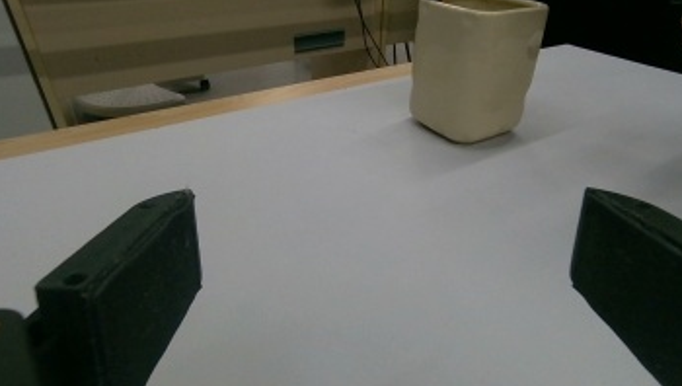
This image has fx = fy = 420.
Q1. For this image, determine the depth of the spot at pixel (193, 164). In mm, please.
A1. About 325 mm from the camera.

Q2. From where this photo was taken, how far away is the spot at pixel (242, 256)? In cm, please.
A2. Looks like 24.1 cm.

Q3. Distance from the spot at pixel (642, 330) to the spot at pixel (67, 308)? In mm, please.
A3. 98 mm or so.

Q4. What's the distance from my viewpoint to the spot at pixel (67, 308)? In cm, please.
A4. Around 5.9 cm.

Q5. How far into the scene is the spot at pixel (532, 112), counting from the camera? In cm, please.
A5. Approximately 41.9 cm.

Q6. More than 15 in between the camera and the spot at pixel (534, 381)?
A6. no

